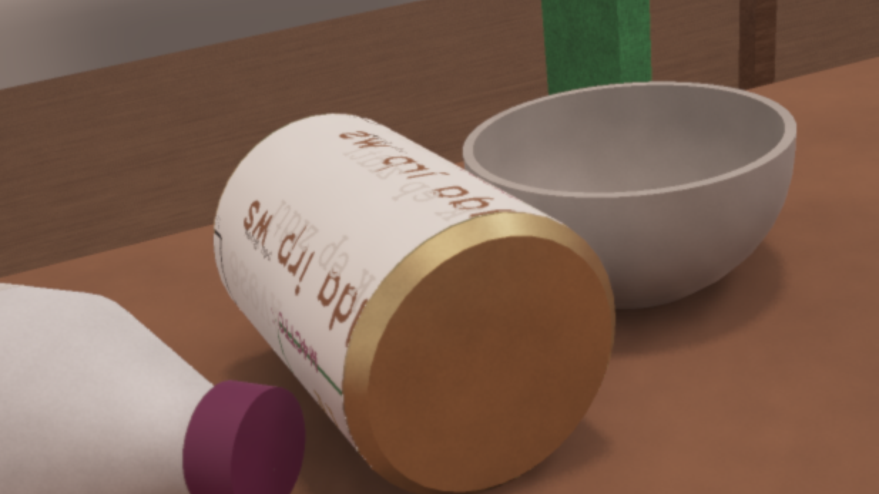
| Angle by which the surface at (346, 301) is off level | 52 deg |
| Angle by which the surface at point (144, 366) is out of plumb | 64 deg |
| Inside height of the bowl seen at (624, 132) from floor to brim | 4.6 cm |
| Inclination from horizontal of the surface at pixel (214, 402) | 12 deg |
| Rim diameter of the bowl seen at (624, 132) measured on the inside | 9.8 cm |
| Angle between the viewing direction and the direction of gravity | 65 deg |
